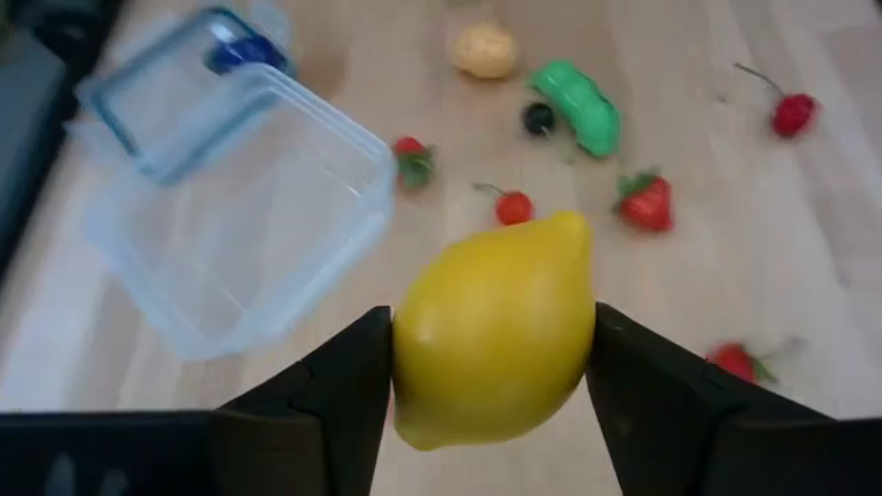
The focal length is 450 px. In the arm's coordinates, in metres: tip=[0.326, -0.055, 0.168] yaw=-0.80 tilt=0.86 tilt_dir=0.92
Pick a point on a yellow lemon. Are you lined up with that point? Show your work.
Yellow lemon: at (492, 331)
Where the gripper would land if it went straight down: (486, 330)
Gap right in the picture ≈ 0.003 m
Gap up in the picture ≈ -0.008 m
Picture right, in the arm's axes = (cos(yaw), sin(yaw)) = (cos(-0.80), sin(-0.80)) = (0.697, -0.717)
Picture up, in the arm's axes = (-sin(yaw), cos(yaw)) = (0.717, 0.697)
Move = gap right × picture right + gap up × picture up = 0.003 × (0.697, -0.717) + (-0.008) × (0.717, 0.697) = (-0.004, -0.008) m
Target = tip + move = (0.326, -0.055) + (-0.004, -0.008) = (0.322, -0.063) m
Distance to move = √((-0.004)² + (-0.008)²) = 0.009 m
Lined up (within 0.02 m)? 0.009 < 0.02, so yes
